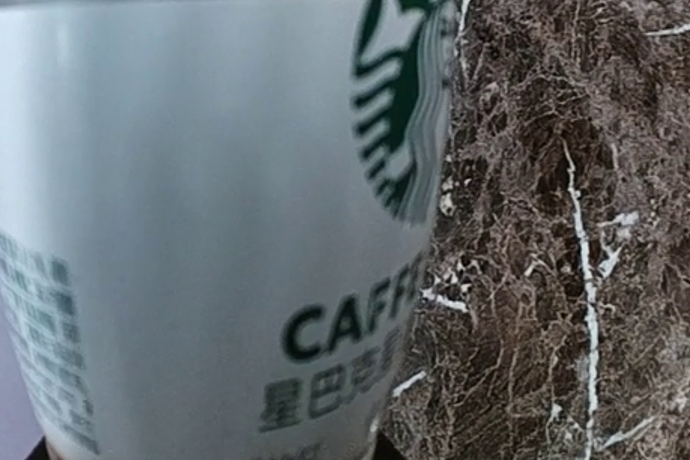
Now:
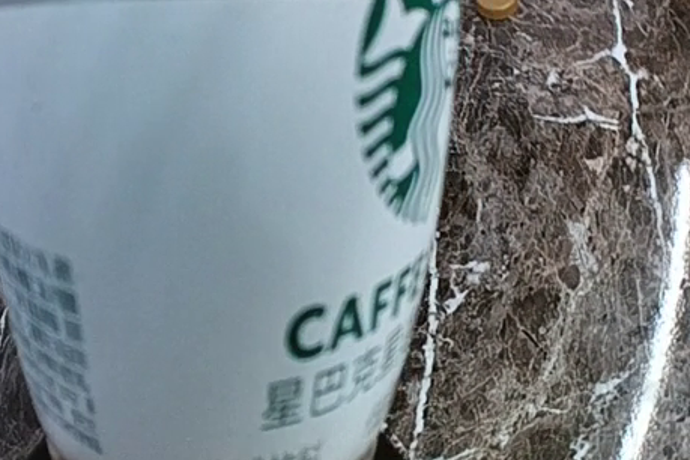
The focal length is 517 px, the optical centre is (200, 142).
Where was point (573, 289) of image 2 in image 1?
out of view
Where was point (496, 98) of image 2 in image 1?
[604, 25]
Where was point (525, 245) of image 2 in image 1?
[670, 184]
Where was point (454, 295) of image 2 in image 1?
[608, 256]
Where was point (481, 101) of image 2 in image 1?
[589, 33]
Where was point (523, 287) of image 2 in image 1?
[677, 231]
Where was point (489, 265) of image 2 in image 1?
[637, 214]
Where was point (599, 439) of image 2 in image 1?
out of view
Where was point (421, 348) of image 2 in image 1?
[583, 319]
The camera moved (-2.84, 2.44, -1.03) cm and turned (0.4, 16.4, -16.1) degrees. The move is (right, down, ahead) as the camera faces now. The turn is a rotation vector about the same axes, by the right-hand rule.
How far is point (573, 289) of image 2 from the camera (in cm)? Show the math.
In image 1: out of view, so can't triangulate
Depth by eye: about 26.6 cm
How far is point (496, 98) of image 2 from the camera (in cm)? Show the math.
In image 1: (604, 25)
Lens distortion: too large to triangulate
Depth by eye: about 35.6 cm
